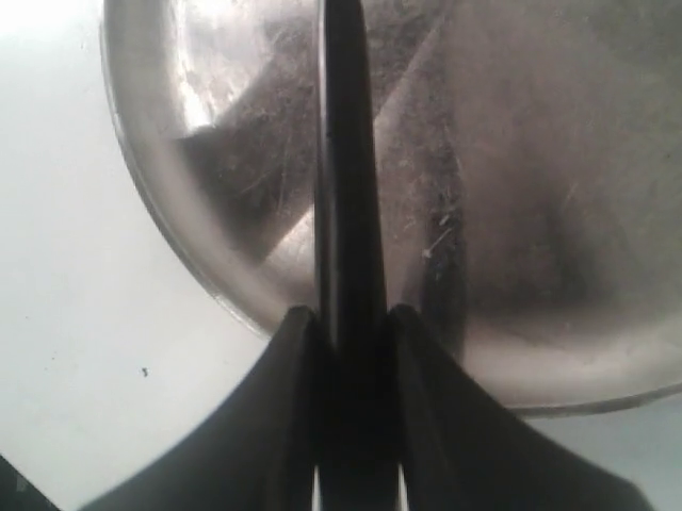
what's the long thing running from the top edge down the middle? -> It's a smooth black stick or handle, though what it belongs to isn't clear.
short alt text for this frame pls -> Black rod over a round, scuffed metal dish
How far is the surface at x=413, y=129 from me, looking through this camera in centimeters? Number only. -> 16.6
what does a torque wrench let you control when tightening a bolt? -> How much torque is applied
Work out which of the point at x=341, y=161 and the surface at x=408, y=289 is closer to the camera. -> point at x=341, y=161
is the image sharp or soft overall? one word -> Soft
